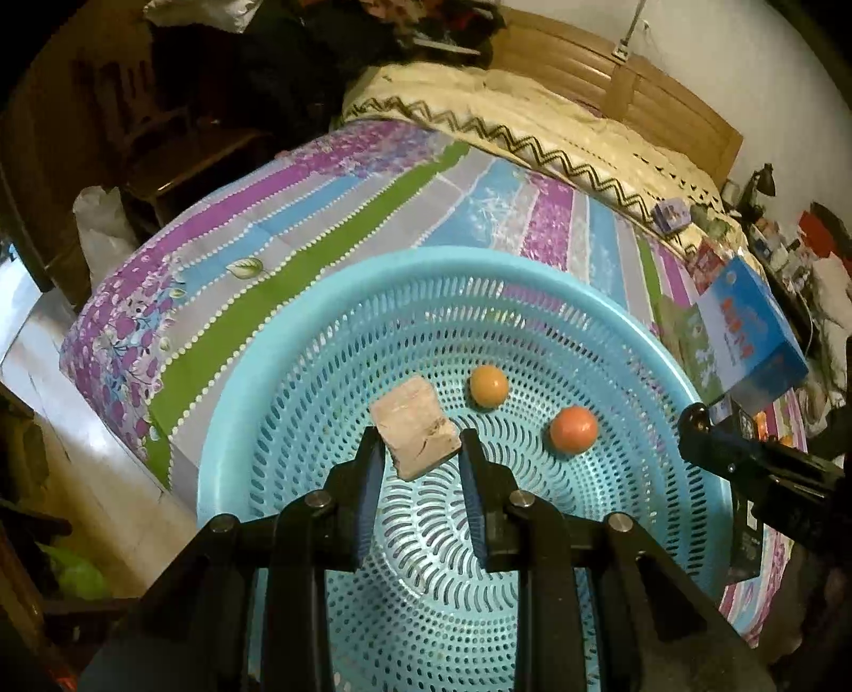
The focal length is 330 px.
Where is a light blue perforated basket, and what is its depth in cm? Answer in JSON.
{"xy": [298, 341], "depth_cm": 16.8}
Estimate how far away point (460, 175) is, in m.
0.528
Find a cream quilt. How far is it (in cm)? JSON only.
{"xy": [532, 123], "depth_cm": 66.9}
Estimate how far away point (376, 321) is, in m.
0.225
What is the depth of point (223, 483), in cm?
11.0
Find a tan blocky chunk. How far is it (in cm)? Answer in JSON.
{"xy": [416, 434], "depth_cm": 11.1}
